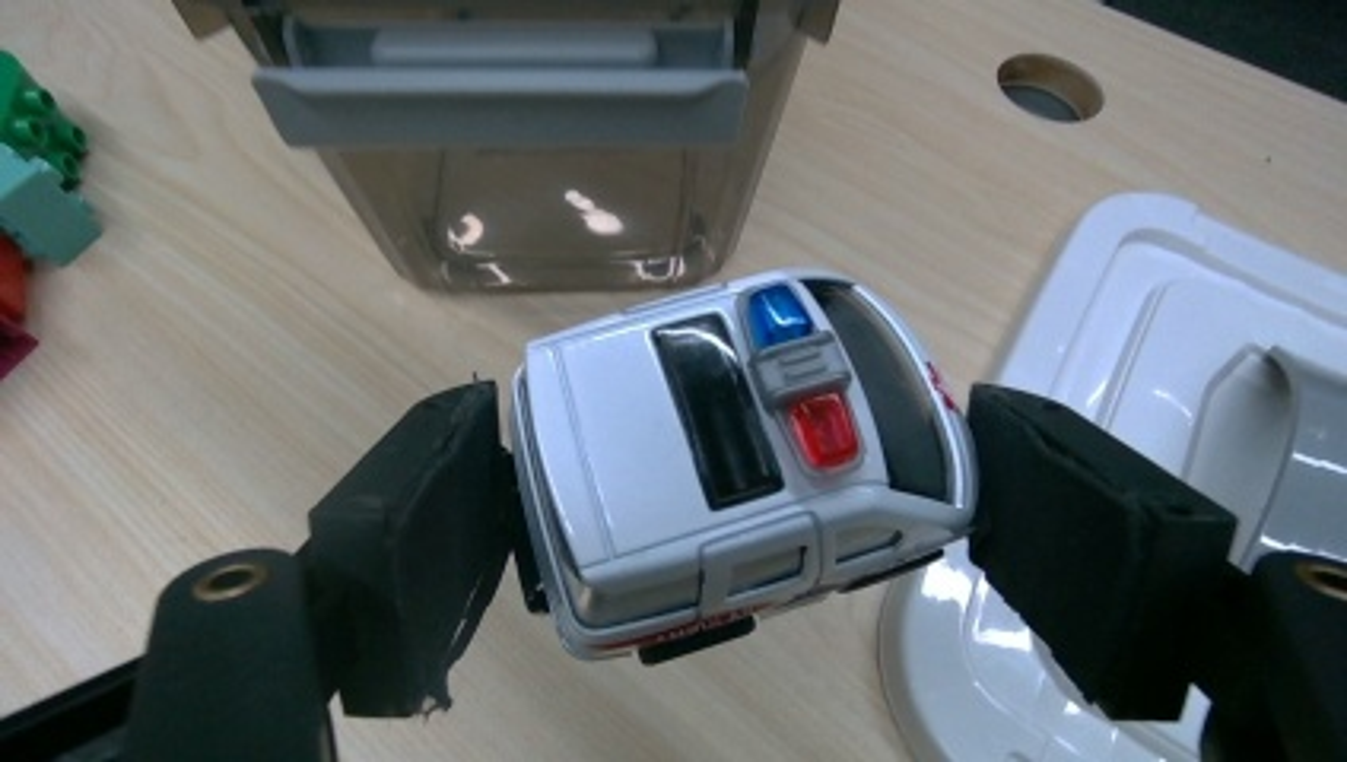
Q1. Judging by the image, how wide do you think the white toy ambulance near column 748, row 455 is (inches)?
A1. 2.0 in

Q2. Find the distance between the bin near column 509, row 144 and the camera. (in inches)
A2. 5.4 in

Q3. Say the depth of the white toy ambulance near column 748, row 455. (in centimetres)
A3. 7.3 cm

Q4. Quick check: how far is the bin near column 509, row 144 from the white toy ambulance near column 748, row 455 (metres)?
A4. 0.093 m

